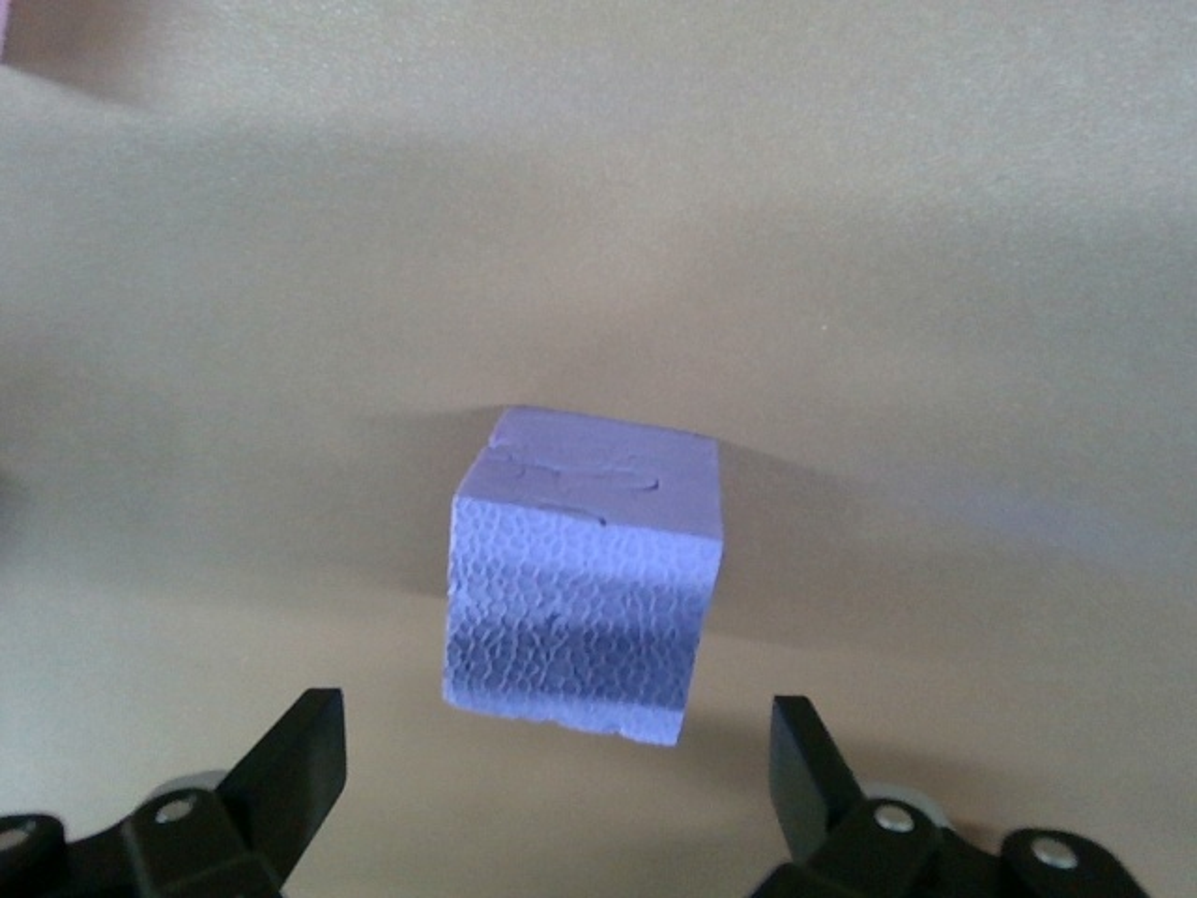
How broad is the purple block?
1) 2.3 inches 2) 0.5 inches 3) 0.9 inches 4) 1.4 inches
1
